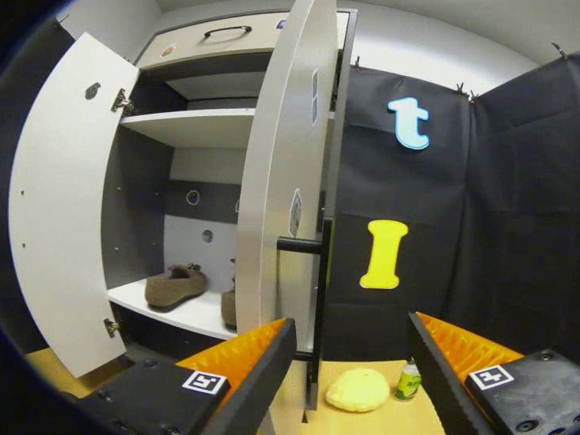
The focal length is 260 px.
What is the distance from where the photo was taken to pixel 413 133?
97.7 cm

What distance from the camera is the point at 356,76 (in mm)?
1032

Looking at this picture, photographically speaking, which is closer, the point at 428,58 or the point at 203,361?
the point at 203,361

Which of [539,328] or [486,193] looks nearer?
[539,328]

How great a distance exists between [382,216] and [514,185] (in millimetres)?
580

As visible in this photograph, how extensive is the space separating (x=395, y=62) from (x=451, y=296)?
1434 millimetres

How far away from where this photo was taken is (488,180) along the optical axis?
79.2 centimetres

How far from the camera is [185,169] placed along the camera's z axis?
0.713 m

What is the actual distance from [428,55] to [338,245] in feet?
4.496

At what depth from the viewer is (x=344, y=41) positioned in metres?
0.384

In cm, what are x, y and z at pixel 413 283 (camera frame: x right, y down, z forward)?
(54.4, 35.1, 100.3)

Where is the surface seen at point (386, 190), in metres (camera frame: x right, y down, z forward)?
(0.410, -0.130, 1.017)

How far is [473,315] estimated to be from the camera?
2.496ft

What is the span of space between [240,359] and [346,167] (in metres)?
1.033

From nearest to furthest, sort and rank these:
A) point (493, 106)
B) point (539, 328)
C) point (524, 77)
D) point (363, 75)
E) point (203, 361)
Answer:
1. point (203, 361)
2. point (539, 328)
3. point (524, 77)
4. point (493, 106)
5. point (363, 75)

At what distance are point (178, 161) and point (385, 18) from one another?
5.370 ft

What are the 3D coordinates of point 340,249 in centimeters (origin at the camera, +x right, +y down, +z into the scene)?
(21.4, 16.0, 106.1)

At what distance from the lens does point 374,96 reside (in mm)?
1014

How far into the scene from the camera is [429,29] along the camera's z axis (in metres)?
1.032

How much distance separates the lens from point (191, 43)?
44.0 cm

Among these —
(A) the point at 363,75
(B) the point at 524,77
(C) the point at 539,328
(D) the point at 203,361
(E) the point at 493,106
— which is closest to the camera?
(D) the point at 203,361

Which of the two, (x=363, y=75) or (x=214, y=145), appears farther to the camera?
(x=363, y=75)

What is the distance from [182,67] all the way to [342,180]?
802 millimetres
